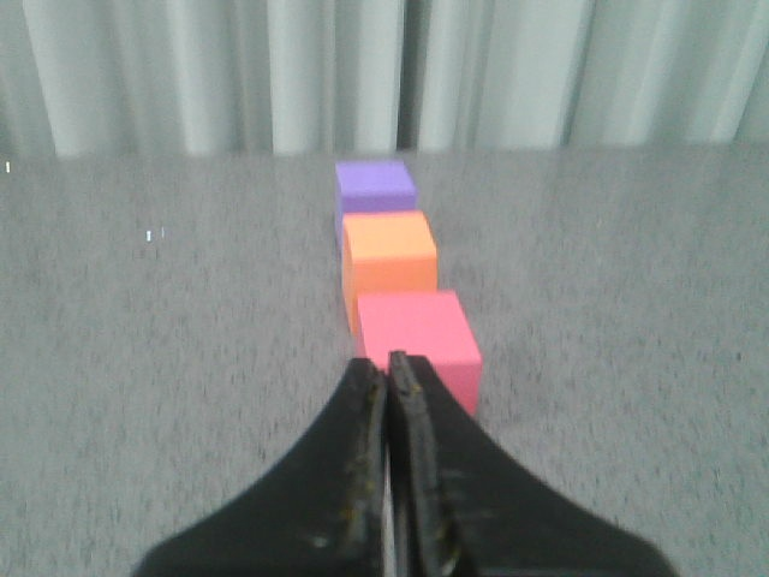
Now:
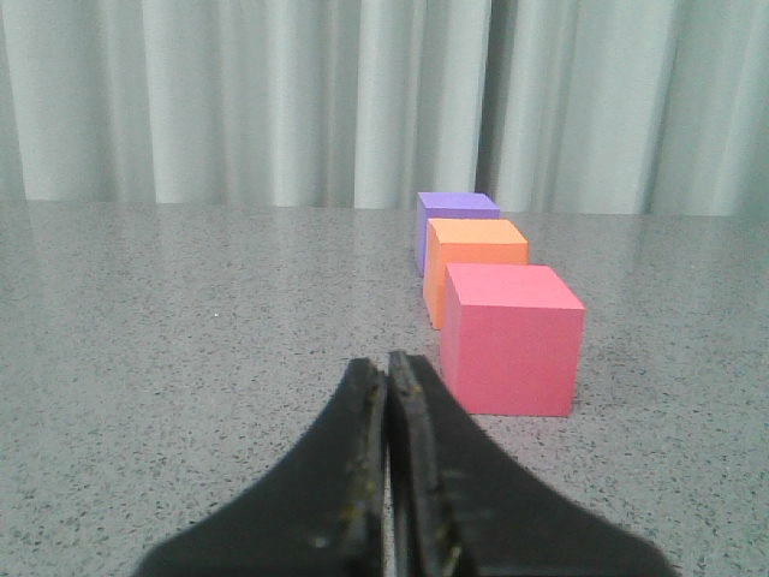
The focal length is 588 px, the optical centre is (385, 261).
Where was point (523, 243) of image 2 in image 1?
[433, 255]
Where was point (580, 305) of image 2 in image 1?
[478, 356]
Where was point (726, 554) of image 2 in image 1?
out of view
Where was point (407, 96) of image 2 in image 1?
[322, 30]
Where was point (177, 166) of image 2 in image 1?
[72, 116]
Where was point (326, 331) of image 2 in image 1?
[246, 347]
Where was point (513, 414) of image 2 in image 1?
hidden
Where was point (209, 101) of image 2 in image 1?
[99, 41]
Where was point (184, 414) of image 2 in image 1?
[110, 477]
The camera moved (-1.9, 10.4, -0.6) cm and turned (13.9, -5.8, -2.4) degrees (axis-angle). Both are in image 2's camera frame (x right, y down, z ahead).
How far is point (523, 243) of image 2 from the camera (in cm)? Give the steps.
Match in image 1: (433, 255)
Lens distortion: small
Corrected for the turn = (433, 255) rotated by (-13.9, 5.8, 2.4) degrees = (493, 405)
Parallax in y = 405 − 243 = 162 px
Pixels from centre = 405 − 261 = 144 px
Depth = (focal length × move down − pixels from centre × move ahead) ÷ parallax = (588 × 10.4 − 144 × (-0.6)) ÷ 162 = (6115.2 − (-86.4)) ÷ 162 = 6201.6 ÷ 162 = 38.3 cm
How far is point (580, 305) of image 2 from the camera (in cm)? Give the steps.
Match in image 1: (478, 356)
Lens distortion: small
Corrected for the turn = (478, 356) rotated by (-13.9, 5.8, 2.4) degrees = (542, 521)
Parallax in y = 521 − 305 = 216 px
Pixels from centre = 521 − 261 = 260 px
Depth = (focal length × move down − pixels from centre × move ahead) ÷ parallax = (588 × 10.4 − 260 × (-0.6)) ÷ 216 = (6115.2 − (-156)) ÷ 216 = 6271.2 ÷ 216 = 29.0 cm
